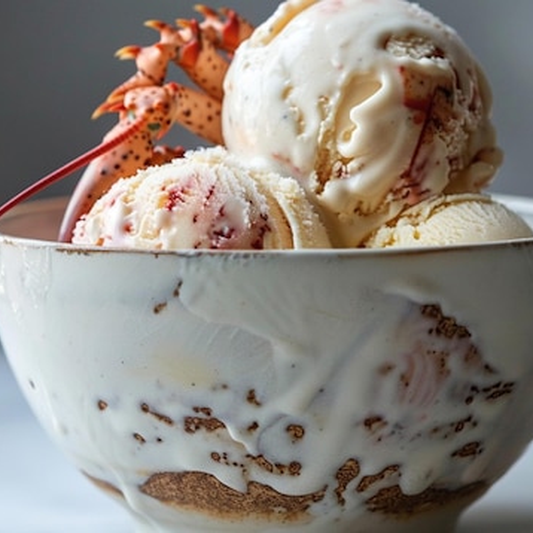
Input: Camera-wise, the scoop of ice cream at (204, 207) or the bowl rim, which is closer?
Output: The scoop of ice cream
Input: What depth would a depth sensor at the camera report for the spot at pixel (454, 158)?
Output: 37.9 cm
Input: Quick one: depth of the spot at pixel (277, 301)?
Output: 32.1 cm
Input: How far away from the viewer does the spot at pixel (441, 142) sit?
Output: 37.3 cm
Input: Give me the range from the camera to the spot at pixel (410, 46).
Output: 37.7 cm
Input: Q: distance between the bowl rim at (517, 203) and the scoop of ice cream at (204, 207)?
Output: 10.0 cm
